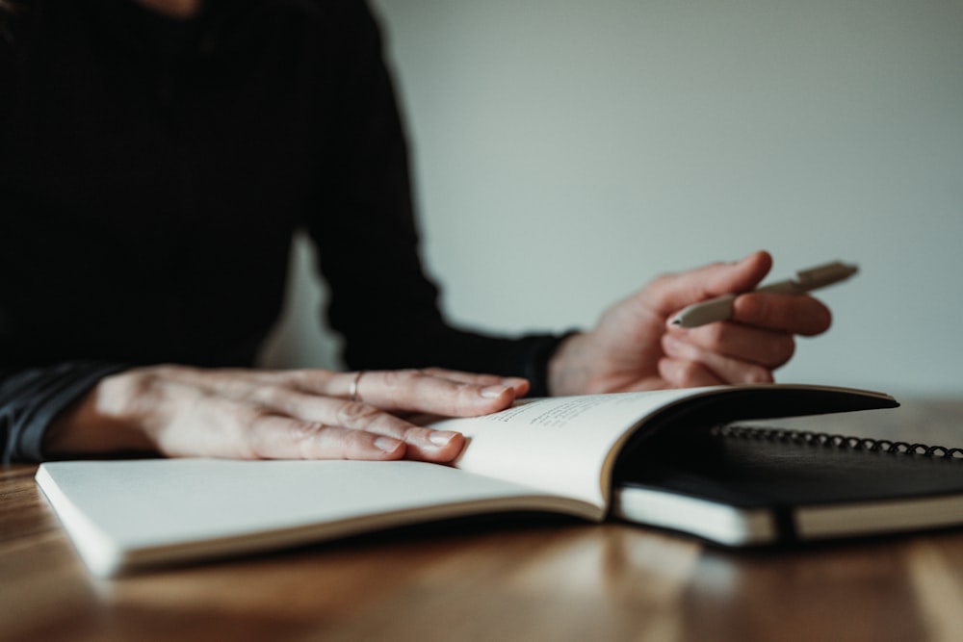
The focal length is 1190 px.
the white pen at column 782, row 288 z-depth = 47 centimeters
